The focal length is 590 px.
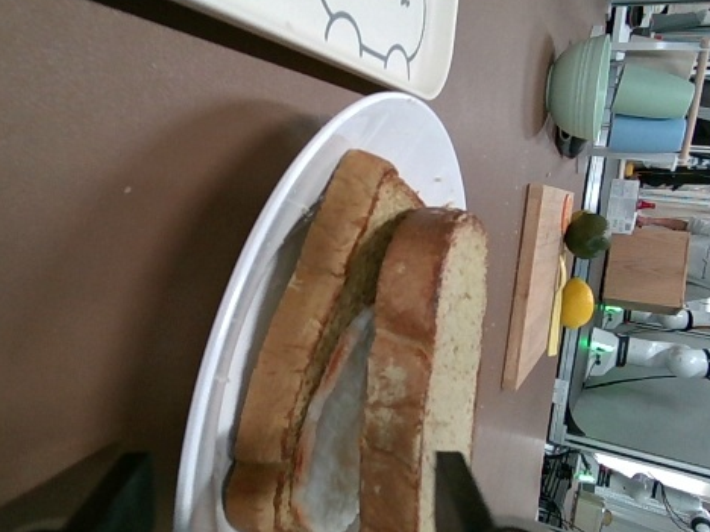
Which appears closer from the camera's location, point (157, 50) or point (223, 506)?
point (157, 50)

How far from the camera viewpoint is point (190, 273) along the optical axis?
170 mm

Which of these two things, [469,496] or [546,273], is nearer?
[469,496]

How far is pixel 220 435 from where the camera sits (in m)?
0.18

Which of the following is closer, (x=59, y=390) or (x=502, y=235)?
(x=59, y=390)

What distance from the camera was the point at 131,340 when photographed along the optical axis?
0.500 feet

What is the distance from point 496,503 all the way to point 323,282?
2.277ft

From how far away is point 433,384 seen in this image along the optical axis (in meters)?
0.17

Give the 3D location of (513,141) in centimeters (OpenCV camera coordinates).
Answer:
(14.6, -11.5, 54.7)

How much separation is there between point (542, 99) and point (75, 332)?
62.0 centimetres

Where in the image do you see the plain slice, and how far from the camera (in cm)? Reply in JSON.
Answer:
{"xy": [419, 396], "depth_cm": 16.5}

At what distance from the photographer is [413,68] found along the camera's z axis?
0.29 m

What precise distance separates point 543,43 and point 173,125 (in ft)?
1.83

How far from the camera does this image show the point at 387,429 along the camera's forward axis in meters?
0.17

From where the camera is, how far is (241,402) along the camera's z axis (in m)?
0.18

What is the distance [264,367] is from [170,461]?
0.129 feet

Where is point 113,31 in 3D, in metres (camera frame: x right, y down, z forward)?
(-0.056, -0.054, 0.132)

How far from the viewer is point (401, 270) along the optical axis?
0.561 feet
